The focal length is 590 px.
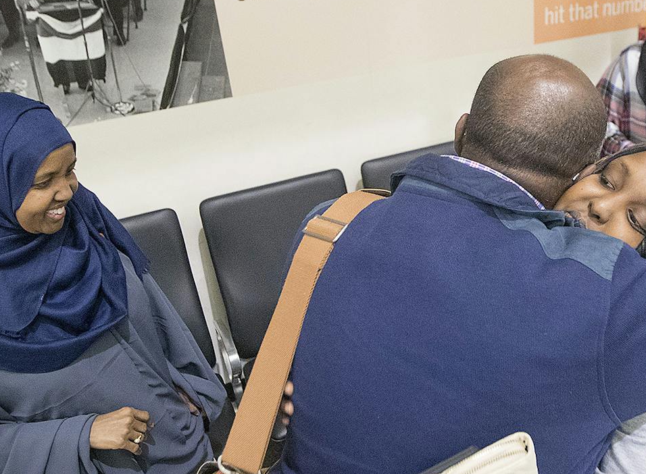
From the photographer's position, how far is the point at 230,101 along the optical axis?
2.37 m

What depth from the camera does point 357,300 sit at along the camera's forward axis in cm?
70

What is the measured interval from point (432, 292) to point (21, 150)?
2.79 ft

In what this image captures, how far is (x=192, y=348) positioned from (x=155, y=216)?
31.8 inches

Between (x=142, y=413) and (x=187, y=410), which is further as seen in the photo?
(x=187, y=410)

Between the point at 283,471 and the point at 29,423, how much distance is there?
60 centimetres

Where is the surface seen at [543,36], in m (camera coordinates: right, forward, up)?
(1.03, 2.87, 0.93)

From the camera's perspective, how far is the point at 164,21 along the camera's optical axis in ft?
7.12

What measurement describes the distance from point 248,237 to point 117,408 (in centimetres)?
115

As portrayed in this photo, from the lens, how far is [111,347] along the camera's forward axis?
4.04ft

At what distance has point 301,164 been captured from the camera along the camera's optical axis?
8.51 ft

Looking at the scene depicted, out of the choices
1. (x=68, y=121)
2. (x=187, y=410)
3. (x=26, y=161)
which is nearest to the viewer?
(x=26, y=161)

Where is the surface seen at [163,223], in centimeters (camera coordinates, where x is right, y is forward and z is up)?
(-60, 218, 5)

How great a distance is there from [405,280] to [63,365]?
824 mm

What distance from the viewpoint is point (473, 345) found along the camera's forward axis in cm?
63

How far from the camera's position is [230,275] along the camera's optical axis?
226 cm

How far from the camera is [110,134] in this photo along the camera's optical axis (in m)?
2.21

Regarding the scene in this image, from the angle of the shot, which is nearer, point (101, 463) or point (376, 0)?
point (101, 463)

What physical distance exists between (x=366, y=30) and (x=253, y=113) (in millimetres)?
593

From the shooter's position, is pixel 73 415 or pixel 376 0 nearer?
pixel 73 415

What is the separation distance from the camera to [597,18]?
2.97 m

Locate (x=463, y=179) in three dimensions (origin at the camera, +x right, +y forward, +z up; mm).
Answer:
(167, 713, 67)

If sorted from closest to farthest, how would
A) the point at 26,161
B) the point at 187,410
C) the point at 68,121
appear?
the point at 26,161, the point at 187,410, the point at 68,121
